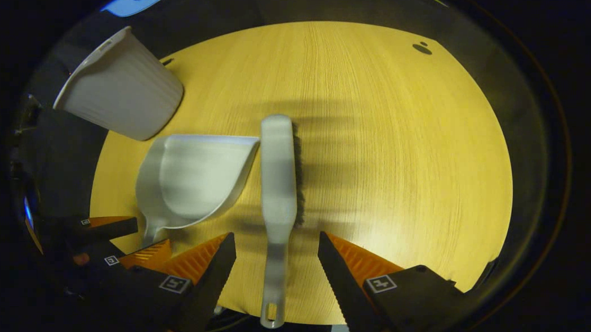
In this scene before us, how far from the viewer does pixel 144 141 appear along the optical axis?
9.94 inches

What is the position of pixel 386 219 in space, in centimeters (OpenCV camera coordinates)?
(10.2, 6.6, 17.4)

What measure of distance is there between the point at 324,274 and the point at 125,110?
360mm

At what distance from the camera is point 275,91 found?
23.5 cm

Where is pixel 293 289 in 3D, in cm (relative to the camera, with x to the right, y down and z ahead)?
(0.4, 16.0, 16.1)

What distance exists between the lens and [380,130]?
0.203m

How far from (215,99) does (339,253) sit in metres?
0.281

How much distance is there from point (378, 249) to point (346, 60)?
31.0cm

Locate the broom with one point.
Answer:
(278, 189)

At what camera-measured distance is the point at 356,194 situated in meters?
0.186

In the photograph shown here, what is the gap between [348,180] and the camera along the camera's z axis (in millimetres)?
192

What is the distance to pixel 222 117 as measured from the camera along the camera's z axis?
0.762 ft

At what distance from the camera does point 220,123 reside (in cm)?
23.0

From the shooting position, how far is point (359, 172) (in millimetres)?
193

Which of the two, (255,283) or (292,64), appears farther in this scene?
(292,64)

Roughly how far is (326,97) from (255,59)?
0.163 meters

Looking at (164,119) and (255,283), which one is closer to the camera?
(255,283)
